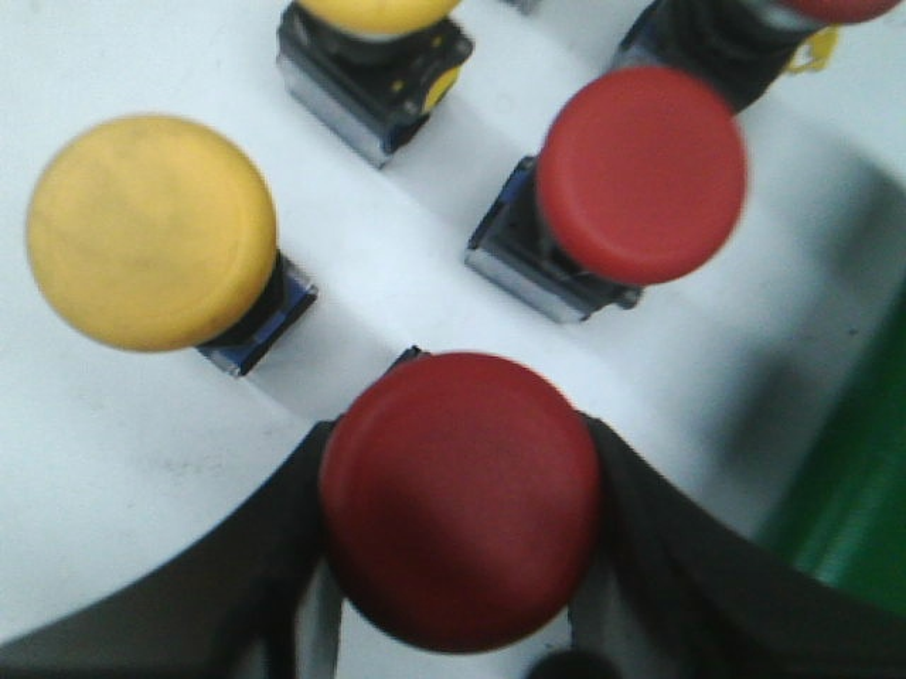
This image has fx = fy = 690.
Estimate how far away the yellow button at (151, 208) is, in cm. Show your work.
Real span ≈ 3.7 cm
Edge pixels: (151, 116), (151, 350)
Span in pixels = 350 - 116 = 234 px
Depth = focal length · real span / span in pixels = 690 · 3.7 / 234 = 10.9 cm
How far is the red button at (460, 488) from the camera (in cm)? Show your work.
Real span ≈ 4.0 cm
Edge pixels: (460, 354), (460, 651)
Span in pixels = 651 - 354 = 297 px
Depth = focal length · real span / span in pixels = 690 · 4.0 / 297 = 9.3 cm
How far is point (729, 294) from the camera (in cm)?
20.2
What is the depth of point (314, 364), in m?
0.185
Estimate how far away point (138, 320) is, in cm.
10.9
